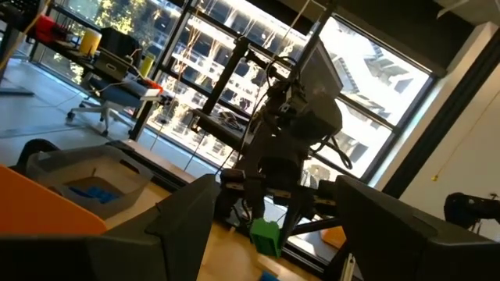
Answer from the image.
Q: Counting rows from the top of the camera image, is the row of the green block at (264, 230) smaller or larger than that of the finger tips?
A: larger
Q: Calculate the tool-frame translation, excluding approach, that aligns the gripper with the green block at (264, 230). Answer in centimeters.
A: right by 0.7 centimeters; down by 19.5 centimeters
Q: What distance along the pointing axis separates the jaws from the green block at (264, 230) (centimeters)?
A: 21.1 centimeters
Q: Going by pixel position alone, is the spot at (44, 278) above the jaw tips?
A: no
